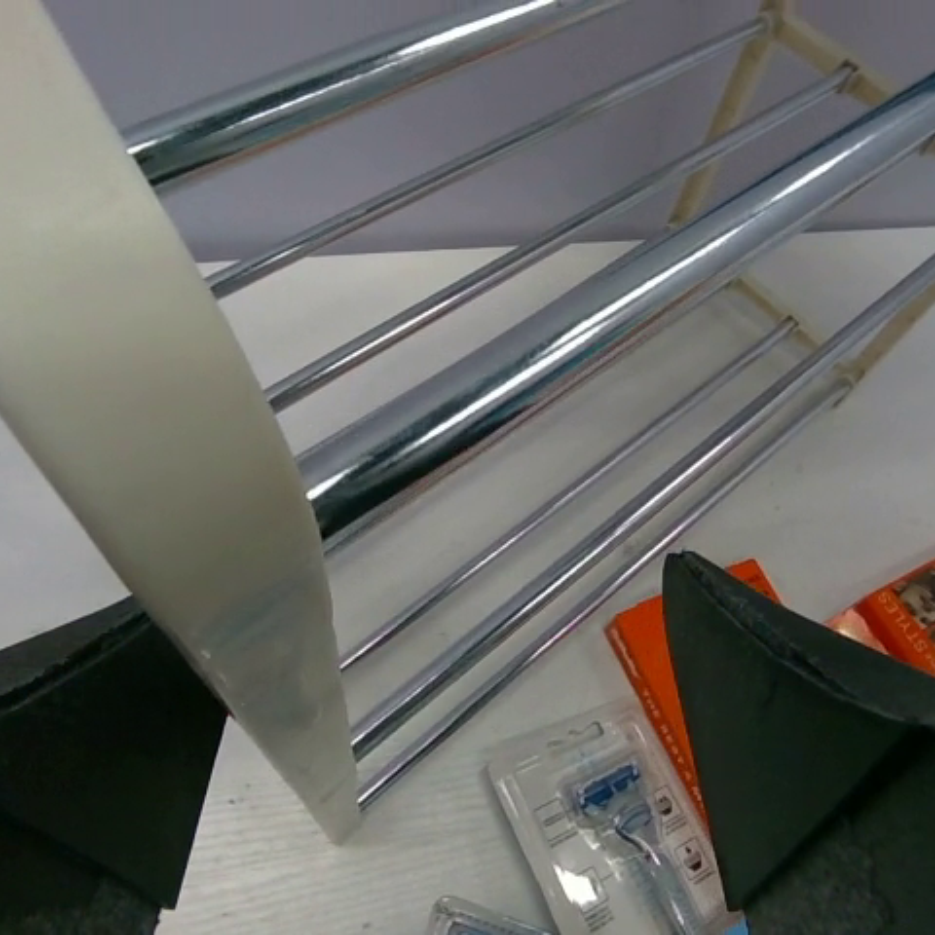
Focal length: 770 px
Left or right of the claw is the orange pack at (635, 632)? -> right
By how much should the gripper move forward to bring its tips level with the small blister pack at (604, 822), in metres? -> approx. 0.026 m
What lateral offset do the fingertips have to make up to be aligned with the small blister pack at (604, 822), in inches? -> 2.5 in right
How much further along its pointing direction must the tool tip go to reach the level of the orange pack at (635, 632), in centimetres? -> approx. 12.2 cm
